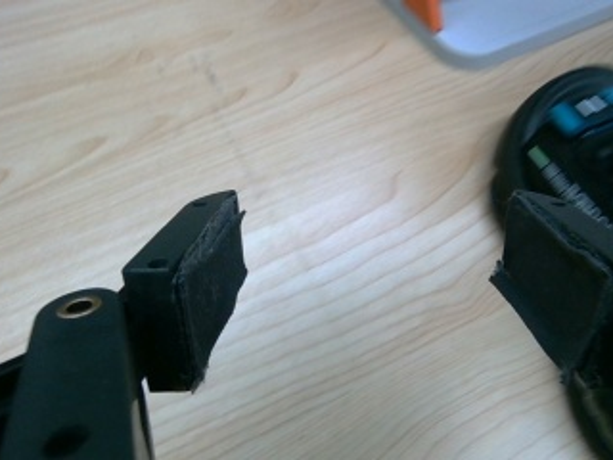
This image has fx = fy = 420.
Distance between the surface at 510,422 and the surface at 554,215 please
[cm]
10.7 cm.
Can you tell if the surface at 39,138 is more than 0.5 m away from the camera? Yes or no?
No.
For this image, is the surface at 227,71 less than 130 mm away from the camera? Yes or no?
No.
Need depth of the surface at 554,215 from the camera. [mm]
85 mm.
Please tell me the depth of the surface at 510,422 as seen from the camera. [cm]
15.4 cm.
